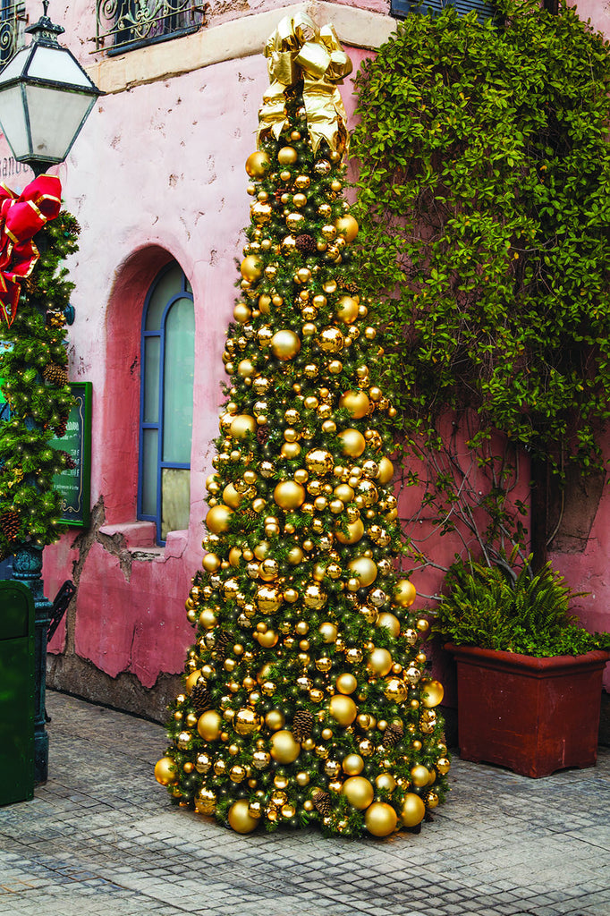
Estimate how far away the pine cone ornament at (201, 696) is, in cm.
557.4
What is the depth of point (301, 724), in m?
5.289
